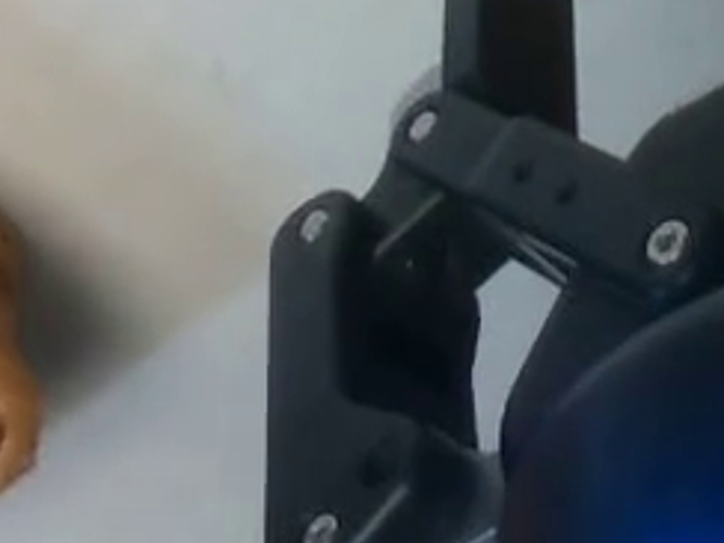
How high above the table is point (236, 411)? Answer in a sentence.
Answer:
Relative to the table, the height of point (236, 411) is 0.0cm.
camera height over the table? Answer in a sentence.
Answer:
The lens's height over the table is 35.7cm.
